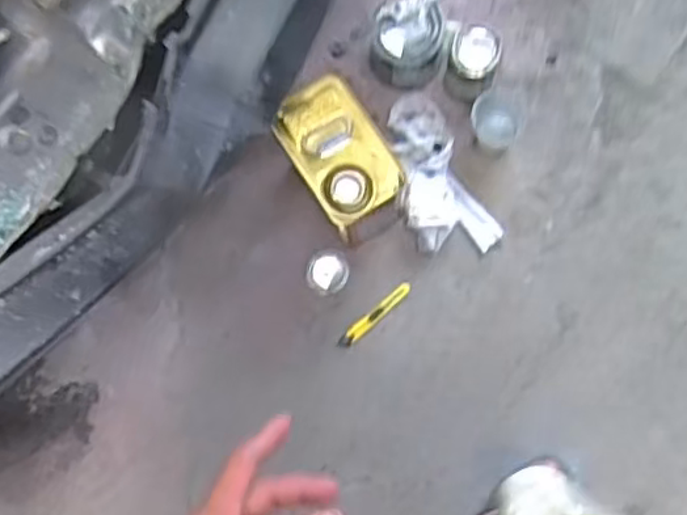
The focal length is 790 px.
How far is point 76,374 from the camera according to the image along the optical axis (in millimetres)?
1115

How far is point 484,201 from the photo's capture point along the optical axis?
42.91 inches

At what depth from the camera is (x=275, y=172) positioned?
109.2cm

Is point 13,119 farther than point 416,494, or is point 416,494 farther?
point 416,494

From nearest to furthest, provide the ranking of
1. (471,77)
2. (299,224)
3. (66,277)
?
(66,277)
(471,77)
(299,224)

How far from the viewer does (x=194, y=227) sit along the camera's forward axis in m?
1.103

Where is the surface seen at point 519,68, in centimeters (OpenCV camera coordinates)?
(24.4, -26.2, 108.0)

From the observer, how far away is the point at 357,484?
3.542 feet

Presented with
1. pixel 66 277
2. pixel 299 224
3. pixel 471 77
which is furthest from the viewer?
pixel 299 224

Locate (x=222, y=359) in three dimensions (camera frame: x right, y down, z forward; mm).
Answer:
(-168, 142, 1102)

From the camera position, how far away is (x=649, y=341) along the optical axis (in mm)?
1077

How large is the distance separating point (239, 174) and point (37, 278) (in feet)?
1.612

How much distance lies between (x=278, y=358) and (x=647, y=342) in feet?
1.686

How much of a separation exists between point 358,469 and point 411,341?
0.625 feet

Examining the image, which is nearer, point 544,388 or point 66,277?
point 66,277

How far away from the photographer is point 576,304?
3.532 feet

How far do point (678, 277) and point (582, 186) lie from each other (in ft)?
0.606

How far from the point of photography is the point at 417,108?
107.3 centimetres

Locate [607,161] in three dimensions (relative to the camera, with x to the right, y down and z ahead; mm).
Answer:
(364, -132, 1067)

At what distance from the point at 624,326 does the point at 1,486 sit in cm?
88.9

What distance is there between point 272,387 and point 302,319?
0.103 metres

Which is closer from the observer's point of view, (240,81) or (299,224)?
(240,81)

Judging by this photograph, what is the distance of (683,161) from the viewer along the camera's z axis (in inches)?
41.68
